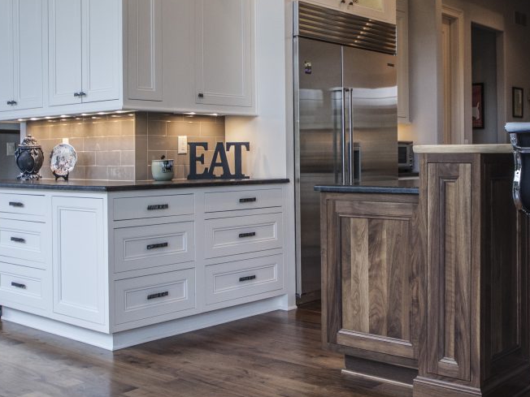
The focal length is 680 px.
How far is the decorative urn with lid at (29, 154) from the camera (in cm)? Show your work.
Edge pixels: (28, 134), (34, 179)
Actual span ≈ 31.4 cm
Span in the image = √((34 - 28)² + (179 - 134)²) = 45 px
Distance from the camera = focal length · actual span / span in the image = 680 · 31.4 / 45 = 474.5 cm
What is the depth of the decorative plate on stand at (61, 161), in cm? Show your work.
Edge pixels: (64, 142), (64, 180)
Actual span ≈ 25.9 cm
Span in the image = 180 - 142 = 38 px
Distance from the camera = focal length · actual span / span in the image = 680 · 25.9 / 38 = 463.5 cm
